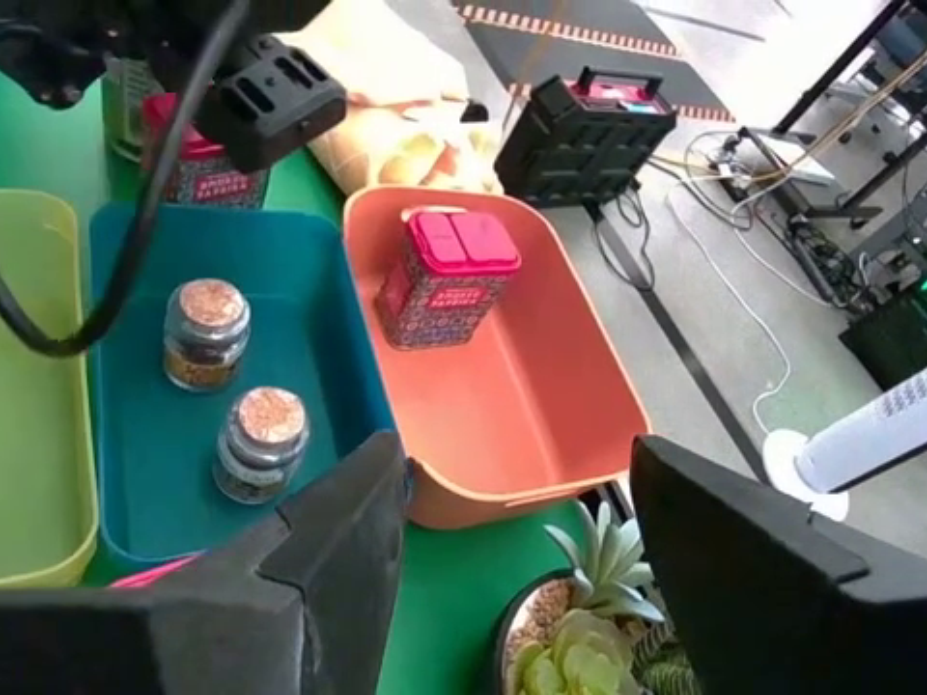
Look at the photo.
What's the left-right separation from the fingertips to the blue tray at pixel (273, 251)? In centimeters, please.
Maybe 12.7 centimeters to the left.
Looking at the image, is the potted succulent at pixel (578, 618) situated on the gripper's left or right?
Right, that's it.
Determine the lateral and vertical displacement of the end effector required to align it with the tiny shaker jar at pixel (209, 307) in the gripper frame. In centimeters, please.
To center the tiny shaker jar at pixel (209, 307) on the tool axis, the gripper moves 13.7 centimeters to the left and 3.1 centimeters down.
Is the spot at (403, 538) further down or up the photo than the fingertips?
In the photo, the spot at (403, 538) appears further down.
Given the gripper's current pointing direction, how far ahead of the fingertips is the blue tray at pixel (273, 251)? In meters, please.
Looks like 0.268 meters.
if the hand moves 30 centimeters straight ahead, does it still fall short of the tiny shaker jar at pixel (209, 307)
No
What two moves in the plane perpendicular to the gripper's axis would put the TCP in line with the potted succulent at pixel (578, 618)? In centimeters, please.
The gripper should go 3.5 centimeters to the right and 14.4 centimeters down.
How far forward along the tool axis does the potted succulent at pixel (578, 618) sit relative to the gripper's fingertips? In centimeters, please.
Approx. 11.3 centimeters.
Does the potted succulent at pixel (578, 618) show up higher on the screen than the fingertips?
No.
